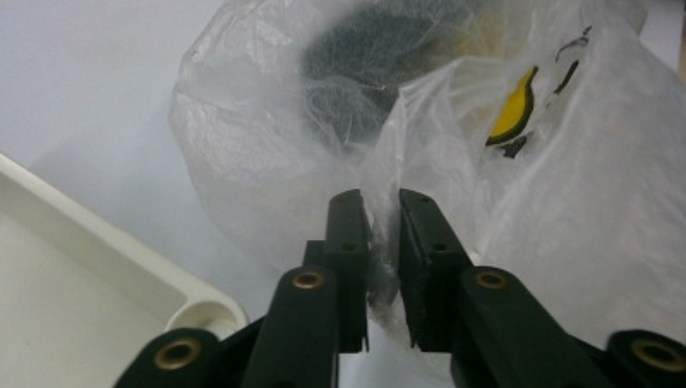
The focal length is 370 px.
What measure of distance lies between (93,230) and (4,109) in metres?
0.207

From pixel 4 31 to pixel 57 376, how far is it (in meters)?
0.269

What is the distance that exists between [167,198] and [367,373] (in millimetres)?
138

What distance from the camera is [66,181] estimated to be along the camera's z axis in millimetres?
204

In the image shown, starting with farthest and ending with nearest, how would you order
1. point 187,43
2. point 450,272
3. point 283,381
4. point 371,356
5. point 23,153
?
point 187,43 > point 23,153 > point 371,356 > point 450,272 > point 283,381

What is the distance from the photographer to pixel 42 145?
217 millimetres

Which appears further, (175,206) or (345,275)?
(175,206)

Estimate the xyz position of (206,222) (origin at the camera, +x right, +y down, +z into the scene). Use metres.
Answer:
(-0.072, 0.015, 0.196)

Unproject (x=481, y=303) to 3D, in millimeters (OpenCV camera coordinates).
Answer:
(23, 19, 63)

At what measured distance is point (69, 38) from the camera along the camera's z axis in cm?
27.7

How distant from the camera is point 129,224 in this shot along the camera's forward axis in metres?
0.192

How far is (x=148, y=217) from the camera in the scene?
0.196 meters

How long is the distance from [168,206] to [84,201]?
0.044m

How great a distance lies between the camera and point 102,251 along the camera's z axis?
11.2 cm

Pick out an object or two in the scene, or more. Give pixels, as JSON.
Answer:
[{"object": "bag", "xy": [383, 175]}]

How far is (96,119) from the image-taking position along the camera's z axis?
232mm

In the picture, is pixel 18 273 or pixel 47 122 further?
pixel 47 122

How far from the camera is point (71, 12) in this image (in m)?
0.295
